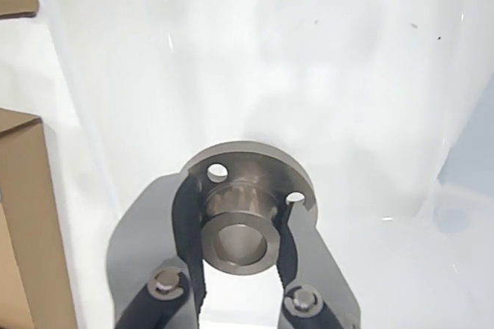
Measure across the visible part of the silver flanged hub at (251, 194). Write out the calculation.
Real size ≈ 4.7 cm
Edges: (241, 142), (267, 268)
Size in the image = √((267 - 241)² + (268 - 142)²) = 129 px
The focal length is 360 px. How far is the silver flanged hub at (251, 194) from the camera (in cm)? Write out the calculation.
Distance = focal length · real size / size in the image = 360 · 4.7 / 129 = 13.1 cm
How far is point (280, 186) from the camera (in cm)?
12.6
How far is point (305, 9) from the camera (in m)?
0.20
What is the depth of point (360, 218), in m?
0.26
